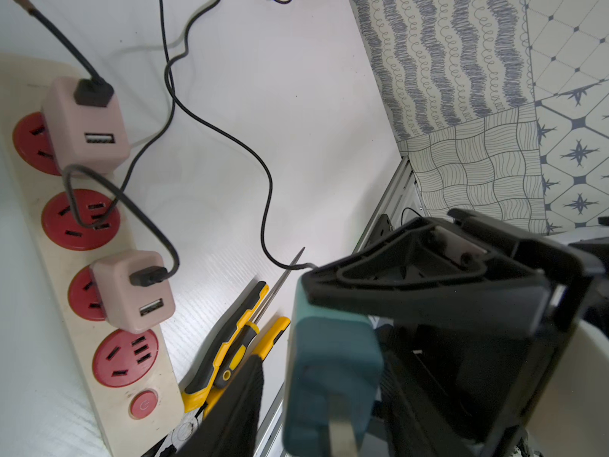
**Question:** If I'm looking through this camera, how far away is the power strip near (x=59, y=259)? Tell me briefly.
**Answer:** Somewhere near 16.3 centimetres.

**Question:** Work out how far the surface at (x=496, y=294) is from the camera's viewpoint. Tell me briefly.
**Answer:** Roughly 7.9 centimetres.

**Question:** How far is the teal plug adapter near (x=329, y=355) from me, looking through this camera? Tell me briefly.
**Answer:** 7.3 centimetres, roughly.

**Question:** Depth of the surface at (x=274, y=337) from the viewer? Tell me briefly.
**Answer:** Close to 28.3 centimetres.

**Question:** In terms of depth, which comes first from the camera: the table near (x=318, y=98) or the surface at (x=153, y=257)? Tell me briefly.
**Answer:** Closer: the surface at (x=153, y=257)

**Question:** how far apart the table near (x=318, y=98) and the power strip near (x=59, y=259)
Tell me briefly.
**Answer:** roughly 34.2 centimetres

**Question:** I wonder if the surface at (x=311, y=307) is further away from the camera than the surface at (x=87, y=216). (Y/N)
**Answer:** N

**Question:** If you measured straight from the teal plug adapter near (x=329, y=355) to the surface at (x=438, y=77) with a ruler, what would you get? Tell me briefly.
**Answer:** Straight line: 57.5 centimetres.

